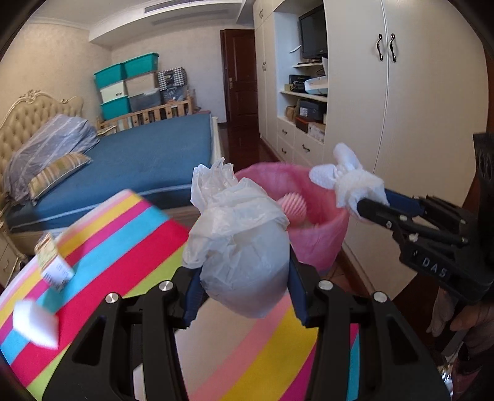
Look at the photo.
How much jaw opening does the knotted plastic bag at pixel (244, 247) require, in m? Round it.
0.05 metres
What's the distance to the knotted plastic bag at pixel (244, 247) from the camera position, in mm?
85 millimetres
